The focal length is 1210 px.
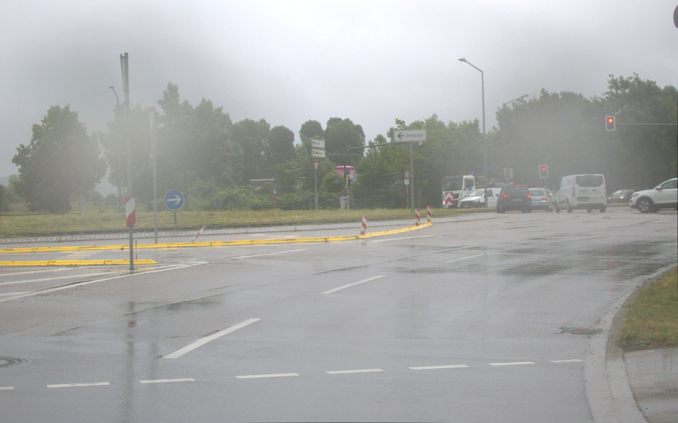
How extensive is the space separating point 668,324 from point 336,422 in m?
5.36

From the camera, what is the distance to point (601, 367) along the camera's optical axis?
10.0m

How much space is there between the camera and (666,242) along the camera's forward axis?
8.52 m

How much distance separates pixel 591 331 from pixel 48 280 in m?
9.26

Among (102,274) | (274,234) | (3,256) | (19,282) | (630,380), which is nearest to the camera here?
(630,380)

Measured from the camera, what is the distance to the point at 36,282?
18.2 m

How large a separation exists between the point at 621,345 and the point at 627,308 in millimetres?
3268

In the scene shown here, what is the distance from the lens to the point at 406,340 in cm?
4576

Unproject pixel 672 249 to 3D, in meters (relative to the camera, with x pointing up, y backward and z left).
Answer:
(-0.29, -8.46, -2.35)

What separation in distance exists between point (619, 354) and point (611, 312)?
11.0 ft

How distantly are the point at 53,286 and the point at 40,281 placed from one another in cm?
89

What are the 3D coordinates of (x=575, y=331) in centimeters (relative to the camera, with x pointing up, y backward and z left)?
(-128, -1258, -248)

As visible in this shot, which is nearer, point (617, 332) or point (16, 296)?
point (617, 332)

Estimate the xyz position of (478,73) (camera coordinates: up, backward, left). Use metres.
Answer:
(4.99, -45.30, -5.31)

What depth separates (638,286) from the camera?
672 inches

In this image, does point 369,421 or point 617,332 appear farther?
point 617,332

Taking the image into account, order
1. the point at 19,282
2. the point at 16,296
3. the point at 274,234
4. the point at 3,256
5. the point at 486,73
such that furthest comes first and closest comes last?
the point at 486,73
the point at 274,234
the point at 3,256
the point at 19,282
the point at 16,296

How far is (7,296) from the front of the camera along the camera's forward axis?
52.2 feet

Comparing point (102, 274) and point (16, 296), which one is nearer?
point (16, 296)

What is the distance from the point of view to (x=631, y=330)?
38.3ft

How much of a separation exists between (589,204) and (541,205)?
718 centimetres

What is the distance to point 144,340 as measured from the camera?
825 inches

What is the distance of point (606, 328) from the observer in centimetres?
1315
